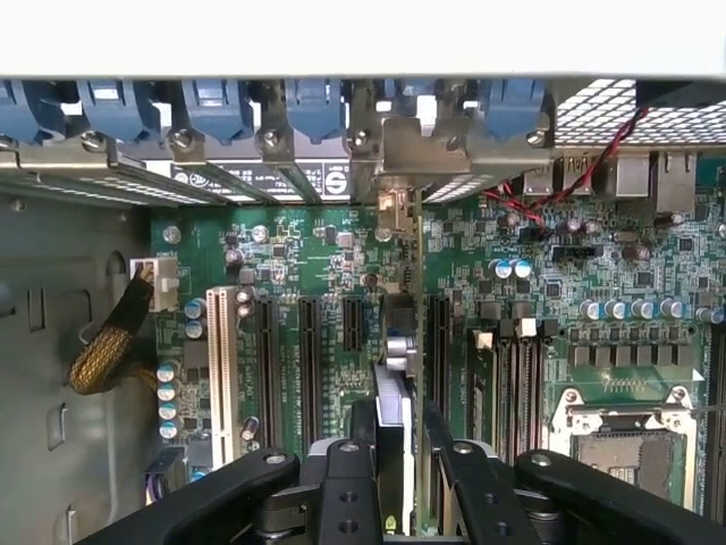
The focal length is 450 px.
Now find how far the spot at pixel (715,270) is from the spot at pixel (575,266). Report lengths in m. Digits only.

0.071

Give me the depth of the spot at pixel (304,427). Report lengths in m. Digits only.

0.216

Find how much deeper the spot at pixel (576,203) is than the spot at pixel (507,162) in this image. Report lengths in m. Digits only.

0.106

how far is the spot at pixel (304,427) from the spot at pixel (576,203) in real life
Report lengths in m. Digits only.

0.169

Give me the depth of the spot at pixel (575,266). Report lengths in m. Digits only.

0.216

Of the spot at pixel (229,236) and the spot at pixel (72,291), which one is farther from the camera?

spot at pixel (229,236)

